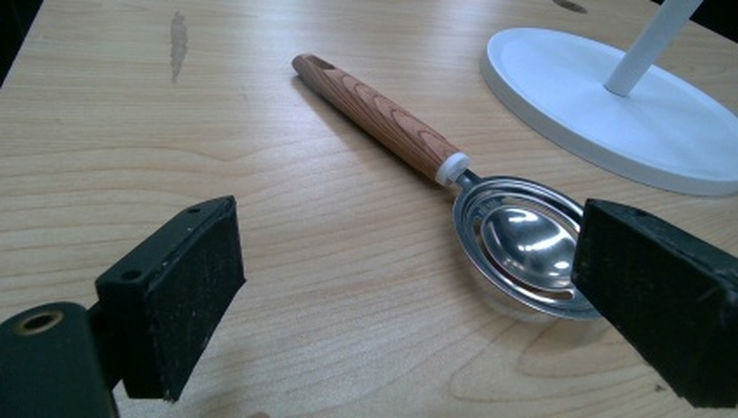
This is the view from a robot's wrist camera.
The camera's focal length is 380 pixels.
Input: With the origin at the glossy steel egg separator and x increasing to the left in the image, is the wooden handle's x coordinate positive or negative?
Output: positive
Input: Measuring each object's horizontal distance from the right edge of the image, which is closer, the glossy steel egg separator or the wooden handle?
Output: the glossy steel egg separator
